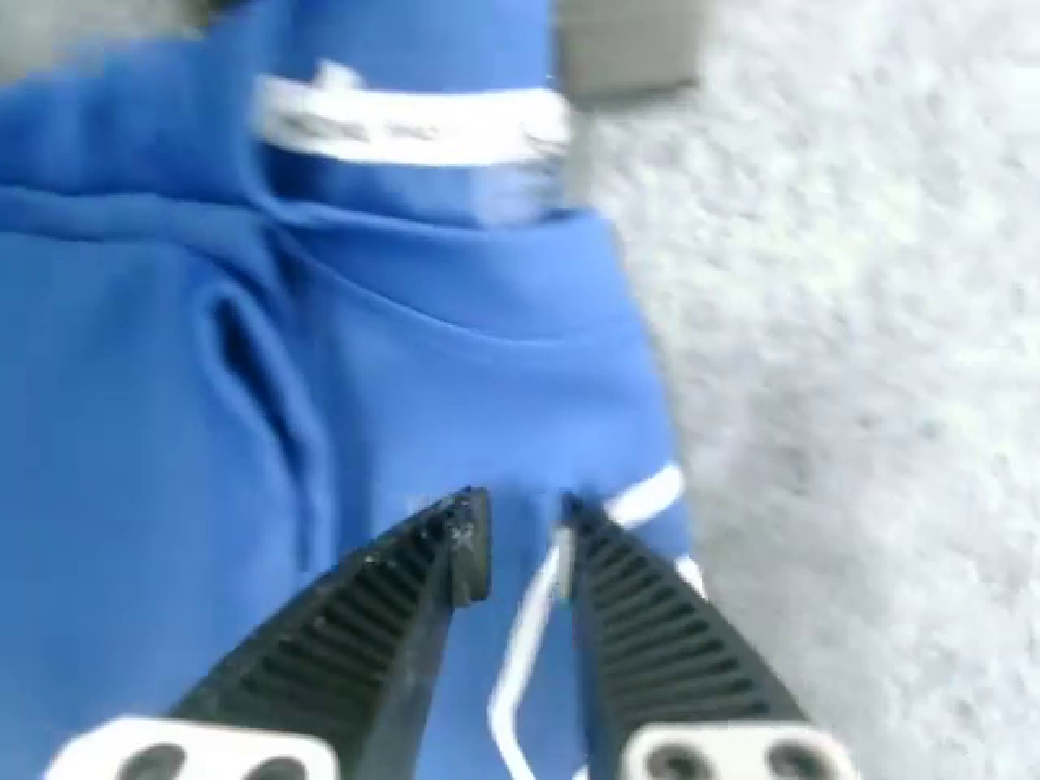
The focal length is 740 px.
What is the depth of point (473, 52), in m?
0.143
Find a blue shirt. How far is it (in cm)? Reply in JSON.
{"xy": [268, 348], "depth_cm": 13.9}
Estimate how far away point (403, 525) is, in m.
0.116
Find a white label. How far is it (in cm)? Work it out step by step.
Pixel: (330, 117)
Opposite edges: (256, 102), (569, 140)
Apparent span = sqrt((569 - 256)**2 + (140 - 102)**2) = 315 px
Real span ~ 6.1 cm
Distance from the camera = focal length * real span / apparent span = 740 * 6.1 / 315 = 14.3 cm
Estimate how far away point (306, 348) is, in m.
0.142
